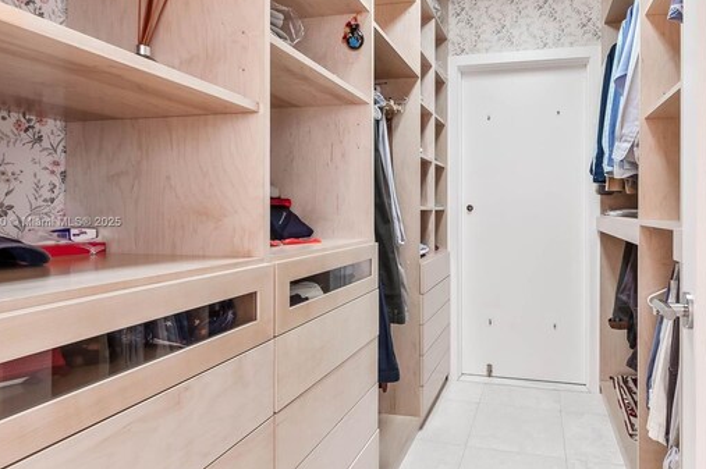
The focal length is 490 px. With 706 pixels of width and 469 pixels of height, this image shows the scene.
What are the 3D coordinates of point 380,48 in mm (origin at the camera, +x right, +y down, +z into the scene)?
(110, -719, 1875)

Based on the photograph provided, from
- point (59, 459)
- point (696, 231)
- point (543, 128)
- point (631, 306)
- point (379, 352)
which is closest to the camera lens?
point (59, 459)

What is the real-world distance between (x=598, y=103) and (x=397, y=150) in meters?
1.39

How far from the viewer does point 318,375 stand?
46.2 inches

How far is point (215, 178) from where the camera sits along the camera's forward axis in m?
1.01

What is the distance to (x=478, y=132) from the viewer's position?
3088 millimetres

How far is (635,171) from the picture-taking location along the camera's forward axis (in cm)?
200

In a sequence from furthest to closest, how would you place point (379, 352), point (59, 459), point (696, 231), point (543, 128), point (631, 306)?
point (543, 128)
point (631, 306)
point (379, 352)
point (696, 231)
point (59, 459)

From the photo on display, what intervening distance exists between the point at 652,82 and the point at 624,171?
536mm

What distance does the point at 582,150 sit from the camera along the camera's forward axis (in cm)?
288

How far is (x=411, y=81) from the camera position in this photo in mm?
2276

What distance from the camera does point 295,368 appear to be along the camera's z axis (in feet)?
3.52

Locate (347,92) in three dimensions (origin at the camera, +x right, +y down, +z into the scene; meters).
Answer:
(-0.01, -0.40, 1.37)

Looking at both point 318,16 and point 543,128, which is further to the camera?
point 543,128

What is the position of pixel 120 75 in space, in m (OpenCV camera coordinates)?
(-0.34, -0.23, 0.75)

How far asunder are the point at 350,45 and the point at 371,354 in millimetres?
948

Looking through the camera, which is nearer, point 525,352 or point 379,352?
point 379,352

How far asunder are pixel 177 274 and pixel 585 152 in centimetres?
274

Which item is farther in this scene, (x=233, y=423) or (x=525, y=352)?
(x=525, y=352)

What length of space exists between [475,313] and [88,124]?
2590mm

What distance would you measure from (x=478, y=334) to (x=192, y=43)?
8.66 ft

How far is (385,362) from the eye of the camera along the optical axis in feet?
5.85

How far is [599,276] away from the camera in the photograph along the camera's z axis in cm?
279
